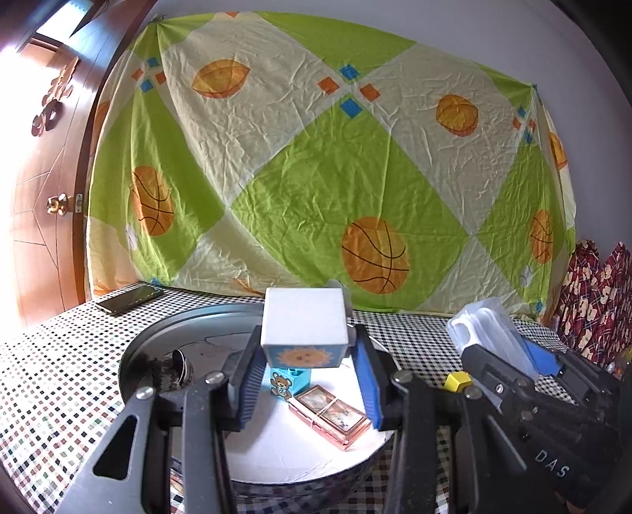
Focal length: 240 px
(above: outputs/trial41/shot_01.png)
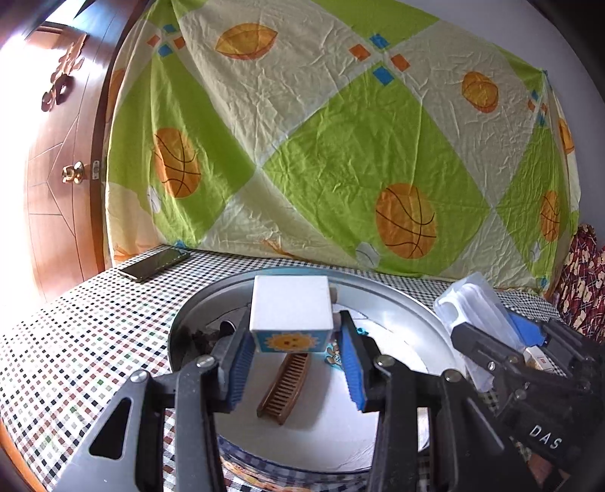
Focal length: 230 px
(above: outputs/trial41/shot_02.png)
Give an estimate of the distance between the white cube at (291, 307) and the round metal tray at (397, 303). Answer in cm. approximately 21.2 centimeters
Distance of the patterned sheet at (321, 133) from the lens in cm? approximately 39.5 centimeters
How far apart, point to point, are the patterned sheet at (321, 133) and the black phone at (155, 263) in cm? approximately 41.5 centimeters
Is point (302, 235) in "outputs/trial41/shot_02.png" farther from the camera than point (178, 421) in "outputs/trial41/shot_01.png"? yes
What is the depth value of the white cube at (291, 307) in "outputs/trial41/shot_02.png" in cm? approximately 10.7 centimeters
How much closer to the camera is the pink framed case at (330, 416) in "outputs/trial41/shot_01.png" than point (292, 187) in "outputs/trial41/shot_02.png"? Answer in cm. 25.6 centimeters
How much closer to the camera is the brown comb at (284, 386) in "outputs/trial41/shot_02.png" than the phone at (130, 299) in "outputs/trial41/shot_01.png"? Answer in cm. 22.1 centimeters
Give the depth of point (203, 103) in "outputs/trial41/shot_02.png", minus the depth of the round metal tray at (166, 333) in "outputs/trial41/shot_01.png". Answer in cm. 14.7 centimeters
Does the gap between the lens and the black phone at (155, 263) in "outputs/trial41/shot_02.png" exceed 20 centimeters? yes
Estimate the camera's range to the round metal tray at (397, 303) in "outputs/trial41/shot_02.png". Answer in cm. approximately 27.0 centimeters
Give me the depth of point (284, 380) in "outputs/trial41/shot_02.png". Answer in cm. approximately 18.5 centimeters
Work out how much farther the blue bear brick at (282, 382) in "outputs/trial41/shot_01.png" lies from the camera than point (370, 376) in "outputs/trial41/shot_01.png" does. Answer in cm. approximately 14.0 centimeters
